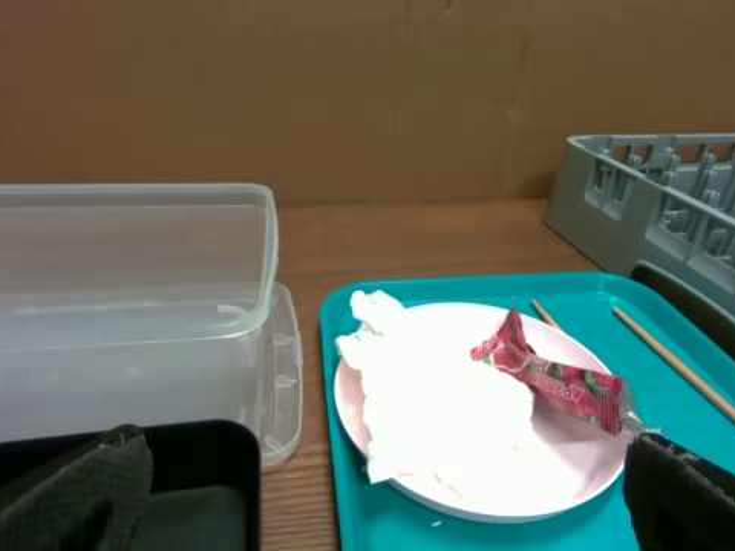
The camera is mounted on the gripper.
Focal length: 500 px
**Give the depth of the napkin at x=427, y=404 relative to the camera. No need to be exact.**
about 30 cm

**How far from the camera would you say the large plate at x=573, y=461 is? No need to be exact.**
about 29 cm

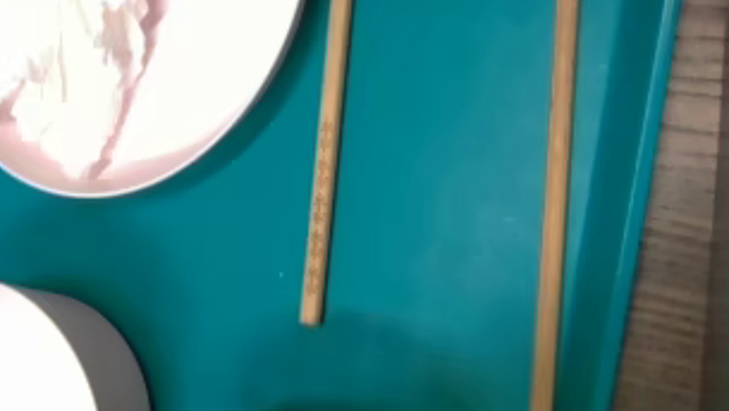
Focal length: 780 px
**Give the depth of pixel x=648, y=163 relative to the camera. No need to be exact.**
about 23 cm

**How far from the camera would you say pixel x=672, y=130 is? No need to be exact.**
about 24 cm

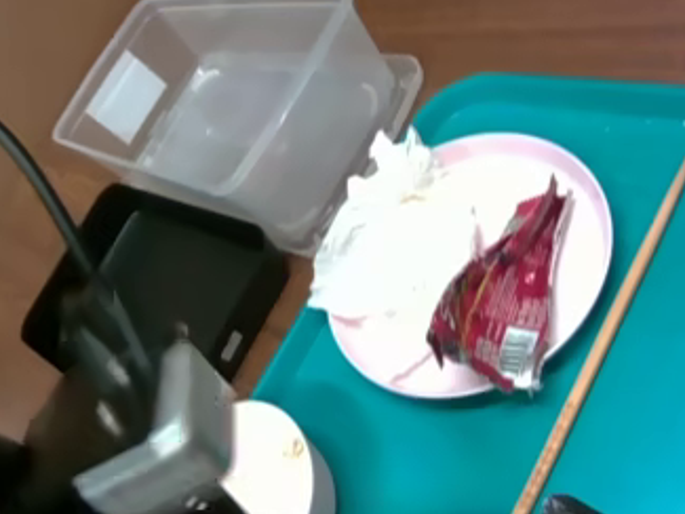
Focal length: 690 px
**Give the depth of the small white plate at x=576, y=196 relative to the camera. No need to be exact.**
about 43 cm

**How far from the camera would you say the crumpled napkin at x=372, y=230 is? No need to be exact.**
about 47 cm

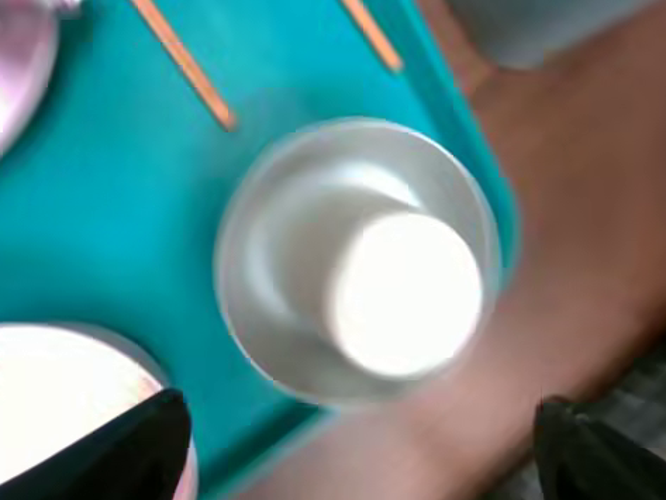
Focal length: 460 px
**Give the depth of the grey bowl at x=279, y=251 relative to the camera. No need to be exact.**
about 21 cm

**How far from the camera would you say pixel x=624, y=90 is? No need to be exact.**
about 26 cm

